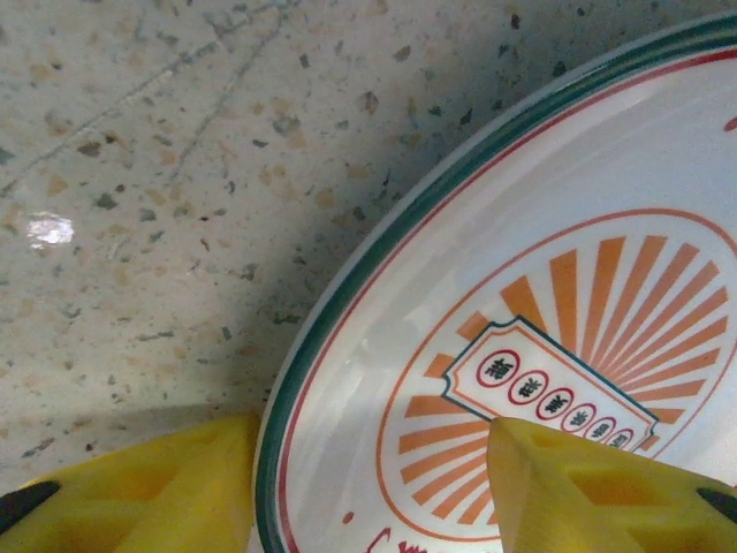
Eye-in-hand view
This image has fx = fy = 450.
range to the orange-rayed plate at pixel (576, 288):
3.8 inches
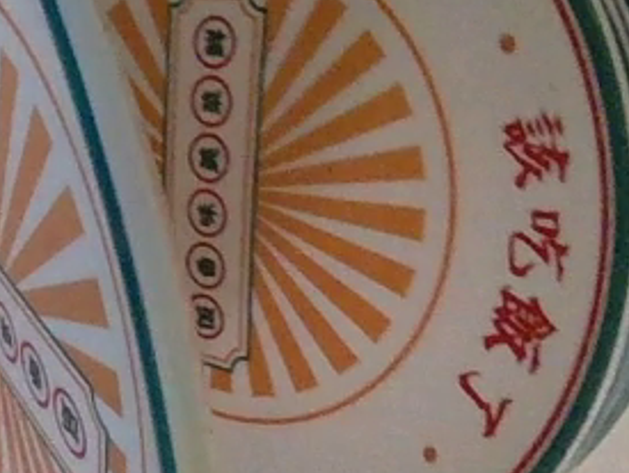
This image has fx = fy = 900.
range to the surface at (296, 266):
7.6 inches
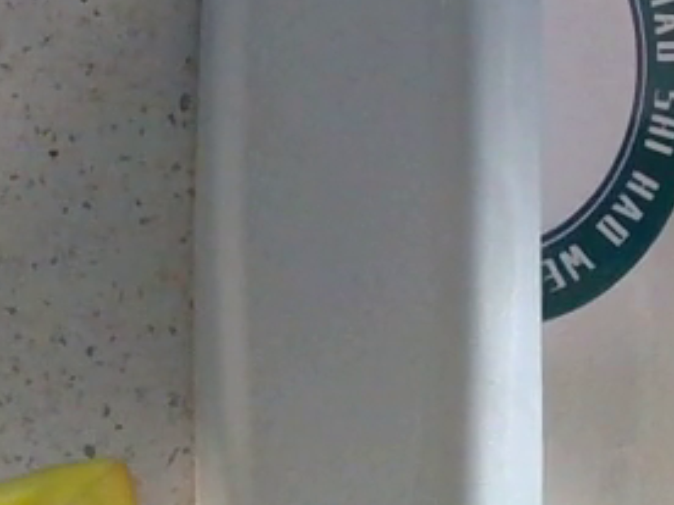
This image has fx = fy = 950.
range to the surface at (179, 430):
11.7 inches
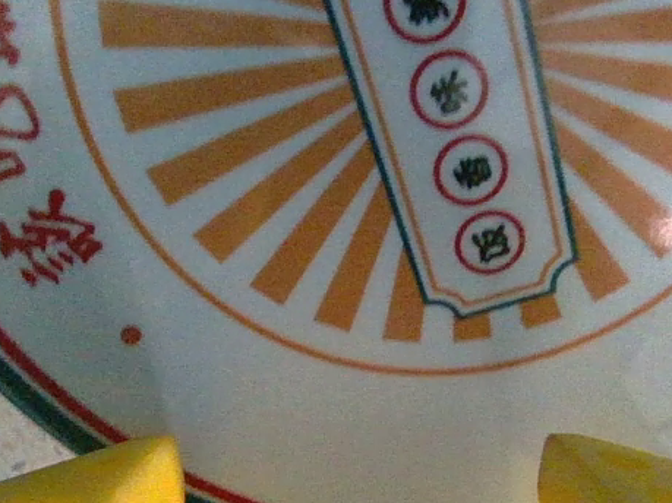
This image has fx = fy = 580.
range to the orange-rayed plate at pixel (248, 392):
3.9 inches
